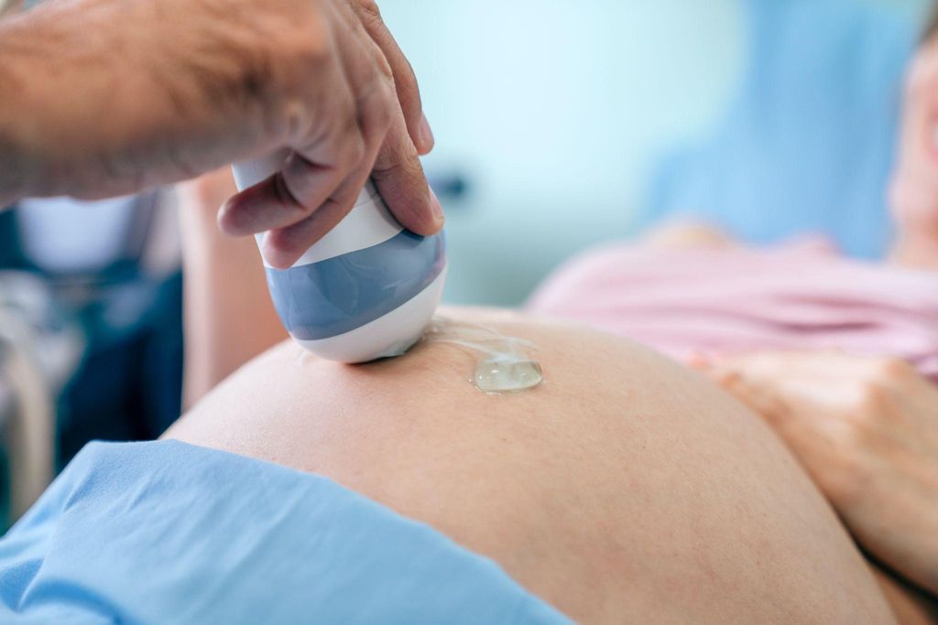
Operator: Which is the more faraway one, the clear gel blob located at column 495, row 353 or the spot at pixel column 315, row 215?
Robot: The clear gel blob located at column 495, row 353
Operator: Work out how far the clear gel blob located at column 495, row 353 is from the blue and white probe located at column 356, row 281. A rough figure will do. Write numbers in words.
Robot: Three inches
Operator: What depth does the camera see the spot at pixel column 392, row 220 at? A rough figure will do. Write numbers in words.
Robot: Fifteen inches
